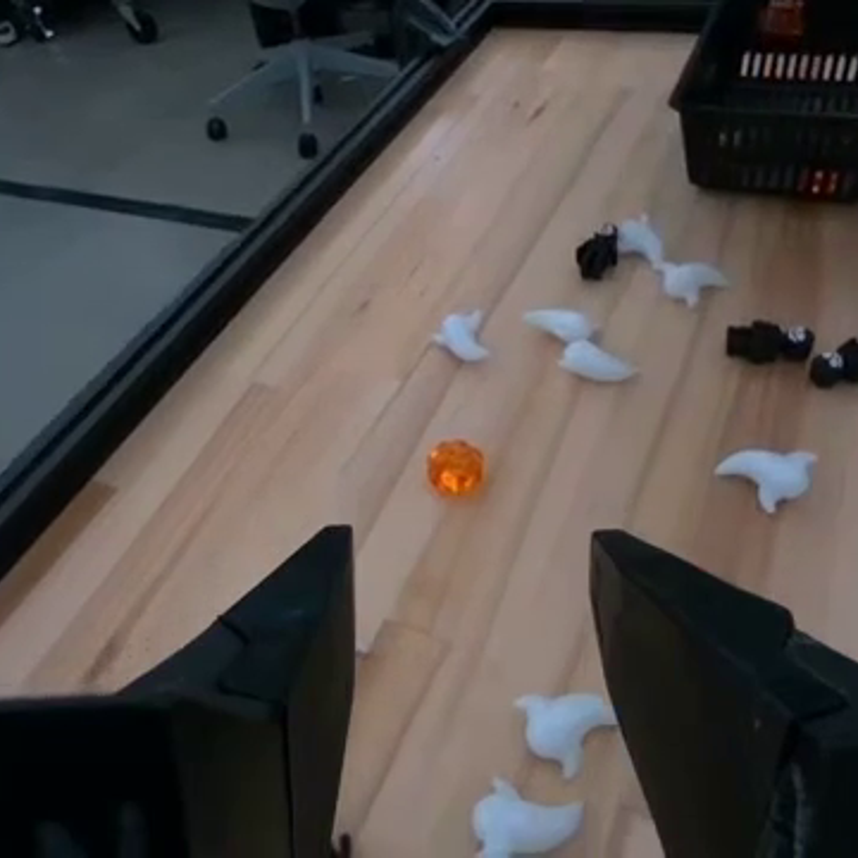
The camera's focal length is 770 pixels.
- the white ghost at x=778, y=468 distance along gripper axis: 6.6 in
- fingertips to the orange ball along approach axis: 7.3 in
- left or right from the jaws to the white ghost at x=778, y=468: right
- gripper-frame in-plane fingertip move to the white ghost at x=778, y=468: right: 4.6 in, down: 2.1 in
